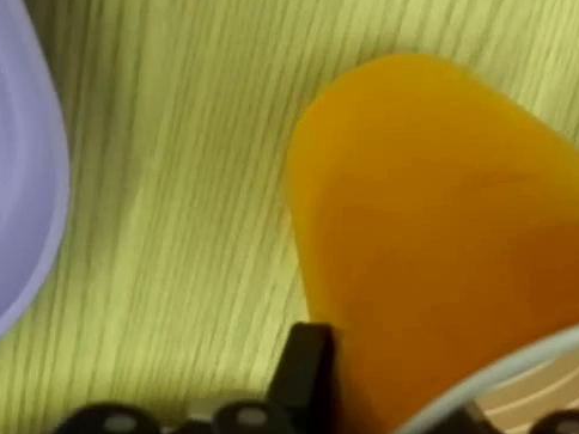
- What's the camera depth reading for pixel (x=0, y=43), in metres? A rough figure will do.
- About 0.22 m.
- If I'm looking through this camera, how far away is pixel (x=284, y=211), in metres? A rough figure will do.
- About 0.25 m.
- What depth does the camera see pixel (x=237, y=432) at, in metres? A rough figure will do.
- About 0.12 m.
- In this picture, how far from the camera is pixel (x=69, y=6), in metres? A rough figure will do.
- About 0.23 m.
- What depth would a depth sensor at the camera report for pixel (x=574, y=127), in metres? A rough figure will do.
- About 0.25 m.
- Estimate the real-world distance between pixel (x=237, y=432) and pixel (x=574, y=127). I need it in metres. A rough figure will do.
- About 0.17 m.
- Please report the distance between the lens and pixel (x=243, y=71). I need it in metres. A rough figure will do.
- About 0.24 m.
